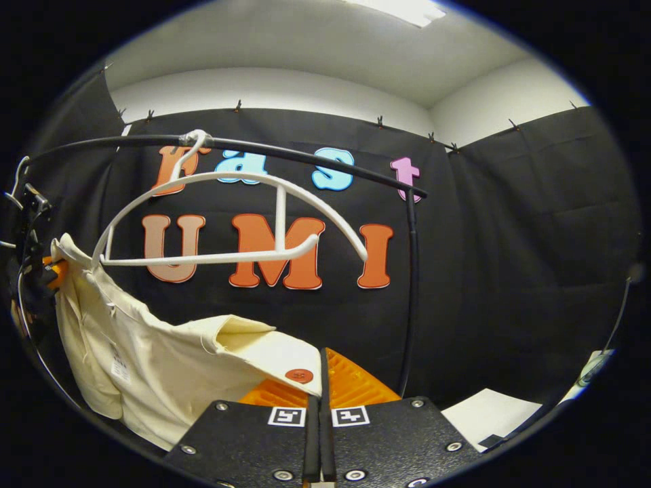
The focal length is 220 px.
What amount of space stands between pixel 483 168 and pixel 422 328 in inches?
44.99

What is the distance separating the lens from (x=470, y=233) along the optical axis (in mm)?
1096

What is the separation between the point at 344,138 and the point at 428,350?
1.416m

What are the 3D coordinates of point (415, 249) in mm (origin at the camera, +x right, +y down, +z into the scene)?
(204, 12, 464)

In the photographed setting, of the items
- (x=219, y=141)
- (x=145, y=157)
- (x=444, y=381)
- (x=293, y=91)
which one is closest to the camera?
(x=219, y=141)

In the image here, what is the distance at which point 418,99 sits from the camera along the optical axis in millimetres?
1866

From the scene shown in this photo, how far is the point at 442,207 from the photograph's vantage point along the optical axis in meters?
1.139

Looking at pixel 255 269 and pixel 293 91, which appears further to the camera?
pixel 293 91

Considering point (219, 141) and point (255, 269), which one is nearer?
point (219, 141)

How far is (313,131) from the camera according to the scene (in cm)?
98.8

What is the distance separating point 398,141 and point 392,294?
3.247 feet

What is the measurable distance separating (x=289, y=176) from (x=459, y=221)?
1042 mm

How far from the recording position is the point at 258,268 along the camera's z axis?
2.871ft

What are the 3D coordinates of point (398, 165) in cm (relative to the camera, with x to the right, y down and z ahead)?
(41.1, -50.2, 109.7)

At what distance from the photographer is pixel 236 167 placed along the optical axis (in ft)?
2.799

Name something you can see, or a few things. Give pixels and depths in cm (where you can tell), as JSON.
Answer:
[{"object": "dark red button", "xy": [299, 374]}, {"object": "black rail", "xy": [287, 153], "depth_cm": 30.0}]

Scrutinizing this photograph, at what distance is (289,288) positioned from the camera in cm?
89.4

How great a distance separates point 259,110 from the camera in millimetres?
918
